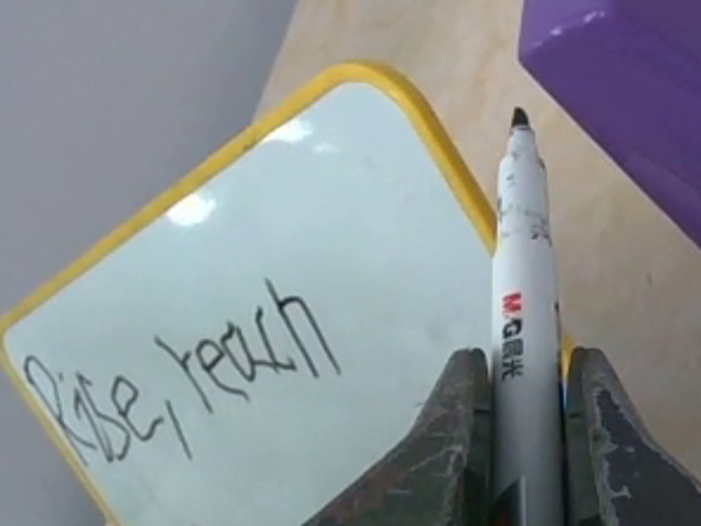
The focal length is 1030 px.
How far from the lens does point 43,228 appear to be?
39.10 inches

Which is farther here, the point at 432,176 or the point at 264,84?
the point at 264,84

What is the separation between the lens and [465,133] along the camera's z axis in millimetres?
671

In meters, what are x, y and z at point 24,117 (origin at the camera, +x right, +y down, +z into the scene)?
(-0.277, -0.129, 0.972)

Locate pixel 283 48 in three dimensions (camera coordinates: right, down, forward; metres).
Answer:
(-0.059, -0.204, 1.002)

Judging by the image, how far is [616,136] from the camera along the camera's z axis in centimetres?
28.8

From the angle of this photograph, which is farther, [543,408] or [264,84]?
[264,84]

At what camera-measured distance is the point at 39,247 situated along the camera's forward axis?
992 mm

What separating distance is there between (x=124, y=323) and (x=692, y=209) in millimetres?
258

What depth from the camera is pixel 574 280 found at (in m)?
0.533

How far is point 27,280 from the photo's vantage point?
993 mm

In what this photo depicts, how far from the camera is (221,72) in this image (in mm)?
1040

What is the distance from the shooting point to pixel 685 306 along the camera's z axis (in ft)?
1.510

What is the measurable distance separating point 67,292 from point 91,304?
1.6 cm

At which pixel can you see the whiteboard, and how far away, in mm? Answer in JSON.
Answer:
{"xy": [318, 221], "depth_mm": 344}

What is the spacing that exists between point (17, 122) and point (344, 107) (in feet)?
2.368

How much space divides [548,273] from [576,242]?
400 mm

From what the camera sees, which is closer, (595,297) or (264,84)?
(595,297)

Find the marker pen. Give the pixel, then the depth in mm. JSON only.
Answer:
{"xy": [524, 273], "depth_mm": 151}
